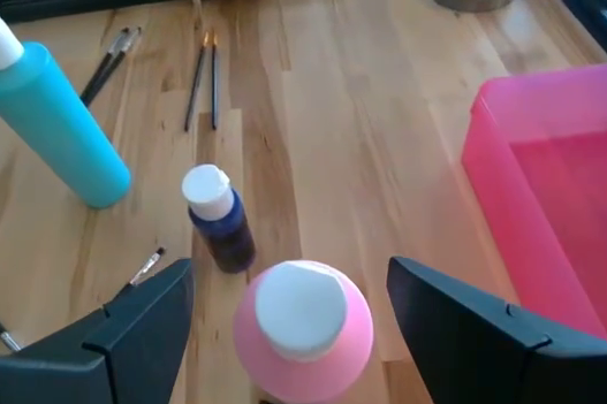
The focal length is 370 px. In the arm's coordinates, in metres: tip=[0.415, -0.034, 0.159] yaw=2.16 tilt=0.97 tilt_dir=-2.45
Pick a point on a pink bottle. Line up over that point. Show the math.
Pink bottle: pixel (303, 328)
Going straight down, the gripper lands at: (300, 277)
Offset right in the picture ≈ -0.001 m
Offset up in the picture ≈ -0.015 m
Picture right, in the arm's axes = (cos(yaw), sin(yaw)) = (cos(2.16), sin(2.16)) = (-0.556, 0.831)
Picture up, in the arm's axes = (-sin(yaw), cos(yaw)) = (-0.831, -0.556)
Move = offset right × picture right + offset up × picture up = -0.001 × (-0.556, 0.831) + (-0.015) × (-0.831, -0.556) = (0.013, 0.008) m
Target = tip + move = (0.415, -0.034) + (0.013, 0.008) = (0.428, -0.026) m
Distance to move = √(0.013² + 0.008²) = 0.015 m
Lined up to begin with (within 0.02 m)? 0.015 < 0.02, so yes
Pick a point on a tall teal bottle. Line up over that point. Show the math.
Tall teal bottle: pixel (21, 84)
Going straight down, the gripper lands at: (300, 277)
Offset right in the picture ≈ -0.163 m
Offset up in the picture ≈ 0.141 m
Picture right, in the arm's axes = (cos(yaw), sin(yaw)) = (cos(2.16), sin(2.16)) = (-0.556, 0.831)
Picture up, in the arm's axes = (-sin(yaw), cos(yaw)) = (-0.831, -0.556)
Move = offset right × picture right + offset up × picture up = -0.163 × (-0.556, 0.831) + 0.141 × (-0.831, -0.556) = (-0.027, -0.214) m
Target = tip + move = (0.415, -0.034) + (-0.027, -0.214) = (0.388, -0.248) m
Distance to move = √((-0.027)² + (-0.214)²) = 0.216 m
Lined up to begin with (within 0.02 m)? 0.216 ≥ 0.02, so no
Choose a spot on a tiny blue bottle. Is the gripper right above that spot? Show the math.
Tiny blue bottle: pixel (218, 218)
Going straight down, the gripper lands at: (300, 277)
Offset right in the picture ≈ -0.050 m
Offset up in the picture ≈ 0.073 m
Picture right, in the arm's axes = (cos(yaw), sin(yaw)) = (cos(2.16), sin(2.16)) = (-0.556, 0.831)
Picture up, in the arm's axes = (-sin(yaw), cos(yaw)) = (-0.831, -0.556)
Move = offset right × picture right + offset up × picture up = -0.050 × (-0.556, 0.831) + 0.073 × (-0.831, -0.556) = (-0.033, -0.082) m
Target = tip + move = (0.415, -0.034) + (-0.033, -0.082) = (0.382, -0.116) m
Distance to move = √((-0.033)² + (-0.082)²) = 0.088 m
Lined up (within 0.02 m)? 0.088 ≥ 0.02, so no
